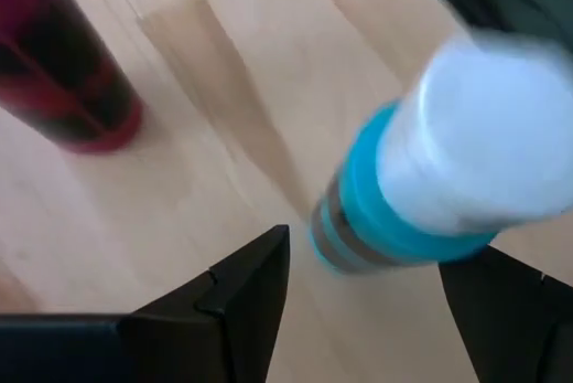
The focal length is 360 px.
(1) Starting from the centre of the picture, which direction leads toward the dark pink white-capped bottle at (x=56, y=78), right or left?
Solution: Left.
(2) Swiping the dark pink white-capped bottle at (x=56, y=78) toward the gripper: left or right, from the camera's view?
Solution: Right.
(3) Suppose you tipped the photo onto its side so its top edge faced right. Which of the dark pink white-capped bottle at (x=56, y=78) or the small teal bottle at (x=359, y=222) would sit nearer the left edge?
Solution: The small teal bottle.
